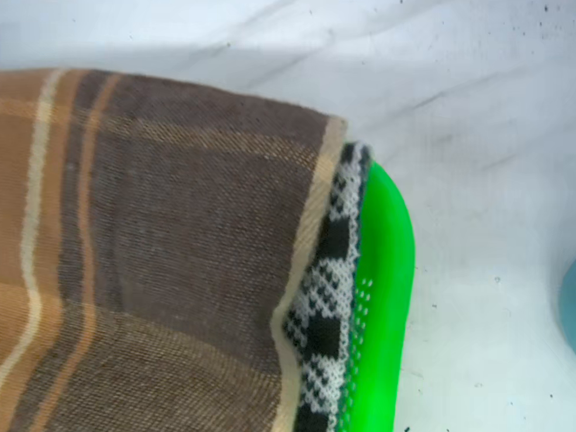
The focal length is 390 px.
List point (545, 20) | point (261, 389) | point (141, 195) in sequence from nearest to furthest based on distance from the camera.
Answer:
1. point (261, 389)
2. point (141, 195)
3. point (545, 20)

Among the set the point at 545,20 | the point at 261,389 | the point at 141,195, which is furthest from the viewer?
the point at 545,20

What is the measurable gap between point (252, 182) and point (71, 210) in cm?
9.4

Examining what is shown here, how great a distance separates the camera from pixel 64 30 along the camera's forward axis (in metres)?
0.411

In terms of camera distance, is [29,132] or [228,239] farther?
[29,132]

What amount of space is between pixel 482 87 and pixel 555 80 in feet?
0.184

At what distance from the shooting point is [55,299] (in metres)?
0.190

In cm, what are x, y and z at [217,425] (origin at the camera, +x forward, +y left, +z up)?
(16.4, 3.1, -8.6)

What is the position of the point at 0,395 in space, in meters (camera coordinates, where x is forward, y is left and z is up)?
(0.181, 0.146, -0.085)

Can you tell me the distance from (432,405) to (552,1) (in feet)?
1.113

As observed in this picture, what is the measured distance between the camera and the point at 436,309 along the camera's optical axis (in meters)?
0.284

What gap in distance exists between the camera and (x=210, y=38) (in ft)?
1.286

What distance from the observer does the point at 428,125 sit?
341 millimetres

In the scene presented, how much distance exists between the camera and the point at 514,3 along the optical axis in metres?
0.381

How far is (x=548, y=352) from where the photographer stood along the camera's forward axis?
270 millimetres

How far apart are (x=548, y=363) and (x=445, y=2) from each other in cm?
29.6

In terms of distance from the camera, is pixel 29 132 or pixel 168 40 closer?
pixel 29 132

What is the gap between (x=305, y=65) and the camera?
37.2 centimetres

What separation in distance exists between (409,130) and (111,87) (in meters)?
0.236

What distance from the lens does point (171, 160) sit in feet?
0.586

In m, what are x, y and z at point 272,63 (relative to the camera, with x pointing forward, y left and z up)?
(0.376, 0.017, 0.128)
